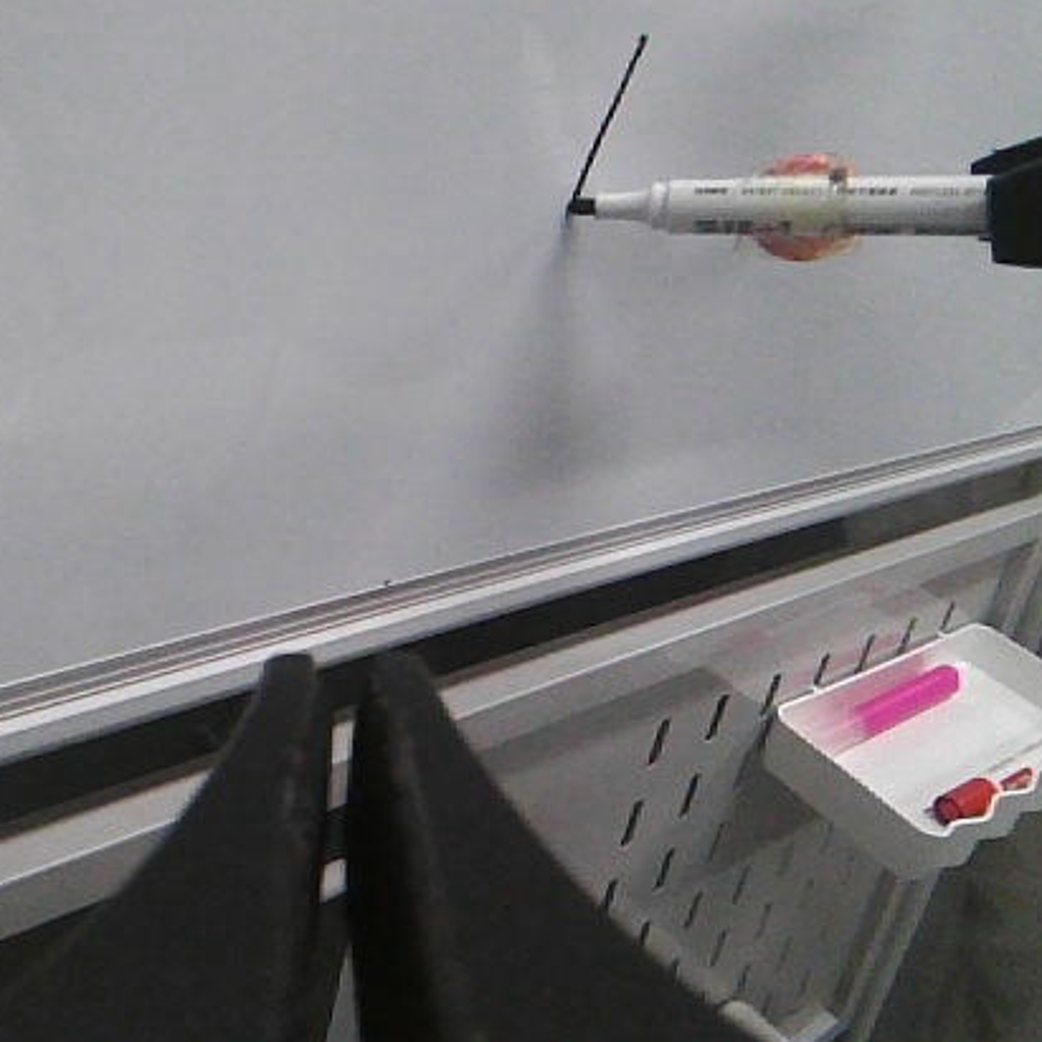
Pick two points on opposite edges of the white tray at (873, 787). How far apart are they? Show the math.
True size: about 9.4 cm
Edge pixels: (892, 659), (1006, 830)
Size in pixels = sqrt((1006 - 892)^2 + (830 - 659)^2) = 206 px
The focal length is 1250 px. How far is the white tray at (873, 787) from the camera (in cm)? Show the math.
Distance from the camera = focal length * true size / size in pixels = 1250 * 9.4 / 206 = 57.0 cm
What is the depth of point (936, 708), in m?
0.636
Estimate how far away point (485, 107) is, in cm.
31.3
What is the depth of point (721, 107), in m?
0.370
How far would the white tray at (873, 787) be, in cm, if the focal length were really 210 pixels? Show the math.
Distance from the camera = focal length * true size / size in pixels = 210 * 9.4 / 206 = 9.6 cm
